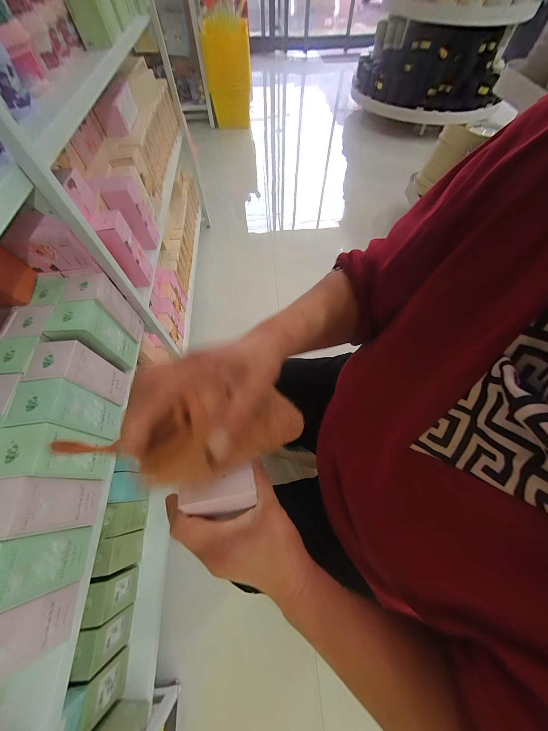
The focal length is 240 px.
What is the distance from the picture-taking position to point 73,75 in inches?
19.50

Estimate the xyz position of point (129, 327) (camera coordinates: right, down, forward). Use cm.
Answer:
(-30.0, -8.0, 50.3)

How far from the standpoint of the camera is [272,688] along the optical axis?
28.80 inches

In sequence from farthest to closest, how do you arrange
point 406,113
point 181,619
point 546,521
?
point 406,113 > point 181,619 > point 546,521

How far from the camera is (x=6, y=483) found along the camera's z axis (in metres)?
0.282

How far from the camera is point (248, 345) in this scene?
0.691ft

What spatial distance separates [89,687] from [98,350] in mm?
583

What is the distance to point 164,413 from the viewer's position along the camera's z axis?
0.496 ft

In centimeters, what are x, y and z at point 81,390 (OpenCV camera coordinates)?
(-29.5, 3.8, 37.3)

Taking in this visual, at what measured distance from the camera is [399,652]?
182mm

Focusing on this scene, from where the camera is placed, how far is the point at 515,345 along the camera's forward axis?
15.3 cm

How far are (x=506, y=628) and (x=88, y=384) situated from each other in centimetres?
50.9

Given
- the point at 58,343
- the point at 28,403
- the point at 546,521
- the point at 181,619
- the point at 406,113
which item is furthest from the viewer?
the point at 406,113

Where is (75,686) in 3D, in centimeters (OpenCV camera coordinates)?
(-33.2, 53.6, 40.6)

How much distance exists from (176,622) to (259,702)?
1.132ft

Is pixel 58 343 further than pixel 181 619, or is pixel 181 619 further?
pixel 181 619

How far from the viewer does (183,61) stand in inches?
66.05

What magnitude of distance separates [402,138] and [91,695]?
9.555ft

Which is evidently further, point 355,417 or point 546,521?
point 355,417

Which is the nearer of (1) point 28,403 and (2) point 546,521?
(2) point 546,521

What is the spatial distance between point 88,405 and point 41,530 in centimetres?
16.5

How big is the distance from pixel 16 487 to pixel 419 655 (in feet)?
1.397

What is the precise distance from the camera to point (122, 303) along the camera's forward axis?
0.487 meters
